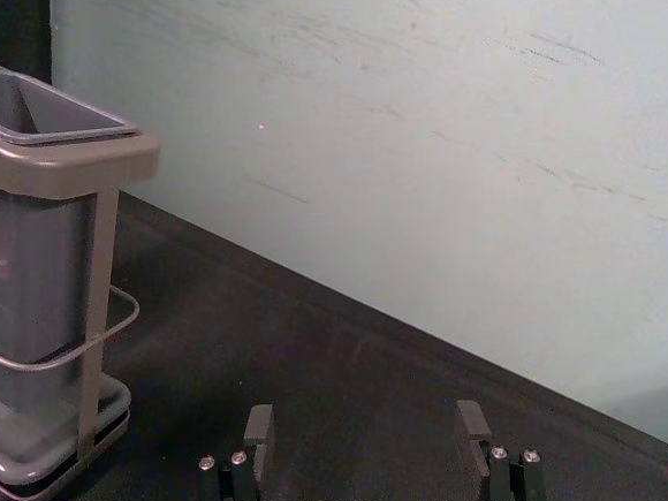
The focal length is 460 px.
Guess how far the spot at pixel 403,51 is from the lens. About 62.3 centimetres.
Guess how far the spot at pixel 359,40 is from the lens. About 63.5 centimetres.
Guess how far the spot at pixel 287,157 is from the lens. About 72.9 centimetres.
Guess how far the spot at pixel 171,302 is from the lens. About 34.9 centimetres.
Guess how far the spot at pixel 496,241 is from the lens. About 67.5 centimetres.
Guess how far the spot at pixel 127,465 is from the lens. About 23.0 centimetres.
